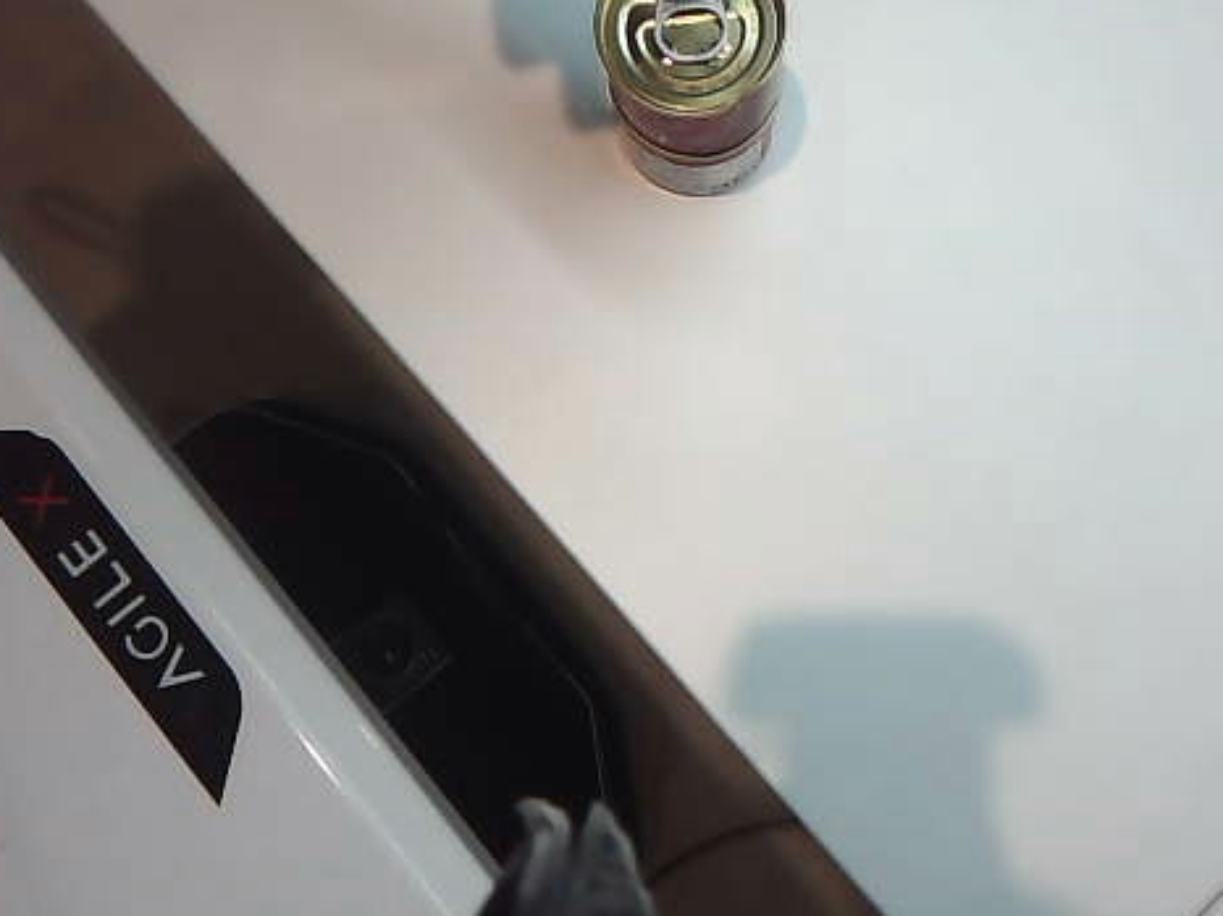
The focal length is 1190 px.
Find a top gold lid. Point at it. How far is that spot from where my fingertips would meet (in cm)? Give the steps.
Where the fingertips would meet: at (580, 836), depth ≈ 9.6 cm
Top gold lid: at (691, 14), depth ≈ 33.7 cm
Forward = object depth − fingertip depth = 33.7 − 9.6 = 24.1 cm
Right of the fingertips ≈ 0.9 cm
Down from the fingertips ≈ -13.8 cm
Distance = √(forward² + right² + down²) = √(24.1² + 0.9² + (-13.8)²) = 27.8 cm
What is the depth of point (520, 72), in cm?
40.9
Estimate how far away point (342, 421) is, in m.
1.132
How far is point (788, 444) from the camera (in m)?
0.386
